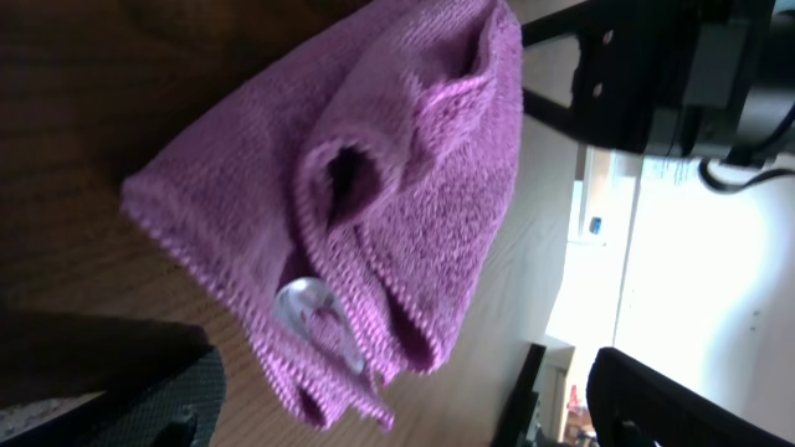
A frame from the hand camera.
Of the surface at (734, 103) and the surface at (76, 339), the surface at (734, 103) is higher.
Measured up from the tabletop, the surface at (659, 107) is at 0.093 m.
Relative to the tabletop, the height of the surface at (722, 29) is 0.108 m.
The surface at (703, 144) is 0.109 m above the tabletop.
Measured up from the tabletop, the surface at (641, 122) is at 0.088 m.
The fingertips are 0.043 m off the tabletop.
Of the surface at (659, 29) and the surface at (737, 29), the surface at (659, 29) is lower.
